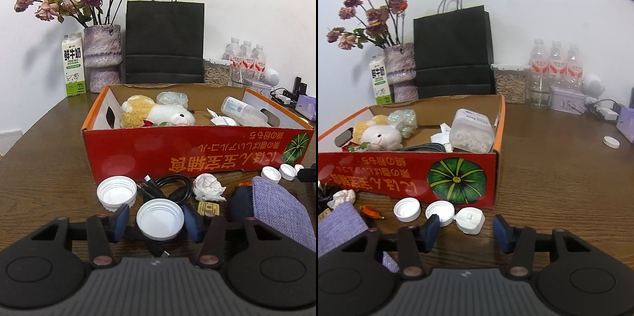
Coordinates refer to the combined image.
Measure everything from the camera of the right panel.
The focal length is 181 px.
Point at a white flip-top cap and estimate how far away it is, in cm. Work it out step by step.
Pixel: (470, 220)
Edges: (456, 214), (482, 225)
Size in the image = √((482 − 456)² + (225 − 214)²) = 28 px
True size ≈ 2.9 cm
Depth = focal length × true size / size in the image = 181 × 2.9 / 28 = 18.7 cm
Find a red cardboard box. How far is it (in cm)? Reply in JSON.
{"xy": [398, 177], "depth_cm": 18.5}
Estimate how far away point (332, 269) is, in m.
0.045
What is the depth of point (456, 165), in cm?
15.9
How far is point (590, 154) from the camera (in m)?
0.267
